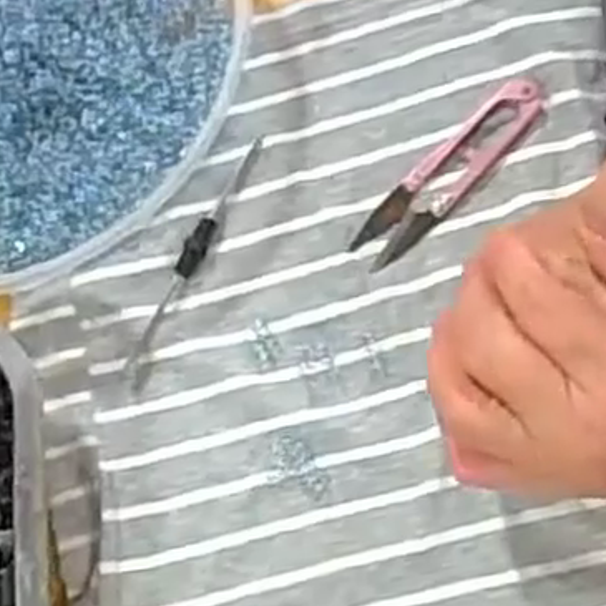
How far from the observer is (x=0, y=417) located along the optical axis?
0.466 meters

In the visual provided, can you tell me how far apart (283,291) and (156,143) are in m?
0.085

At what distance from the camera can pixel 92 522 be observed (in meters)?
0.463

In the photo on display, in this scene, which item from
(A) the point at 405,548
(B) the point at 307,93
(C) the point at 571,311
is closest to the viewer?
(C) the point at 571,311

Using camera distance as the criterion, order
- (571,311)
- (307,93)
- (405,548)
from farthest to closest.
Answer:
(307,93) > (405,548) > (571,311)

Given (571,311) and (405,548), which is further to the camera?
(405,548)

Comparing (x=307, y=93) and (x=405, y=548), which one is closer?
(x=405, y=548)

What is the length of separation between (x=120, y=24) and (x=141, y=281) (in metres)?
0.116

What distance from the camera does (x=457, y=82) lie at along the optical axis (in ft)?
1.567

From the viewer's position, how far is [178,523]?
1.509 ft

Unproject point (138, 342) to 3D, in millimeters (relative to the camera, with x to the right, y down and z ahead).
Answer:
(-68, 16, 478)

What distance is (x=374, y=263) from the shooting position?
466 millimetres

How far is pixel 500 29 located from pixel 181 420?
0.217 meters

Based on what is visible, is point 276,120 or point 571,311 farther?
point 276,120

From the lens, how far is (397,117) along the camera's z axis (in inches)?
18.87

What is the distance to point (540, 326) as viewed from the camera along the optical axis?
0.362 meters

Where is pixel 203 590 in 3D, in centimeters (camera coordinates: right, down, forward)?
(-3.7, 11.1, 45.3)

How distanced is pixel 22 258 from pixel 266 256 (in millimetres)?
101

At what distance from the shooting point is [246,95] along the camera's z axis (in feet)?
1.618

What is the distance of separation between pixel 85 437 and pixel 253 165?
0.434ft

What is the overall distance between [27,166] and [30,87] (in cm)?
3.5

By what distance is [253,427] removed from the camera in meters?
0.462

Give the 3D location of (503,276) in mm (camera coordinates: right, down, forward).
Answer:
(69, -9, 378)
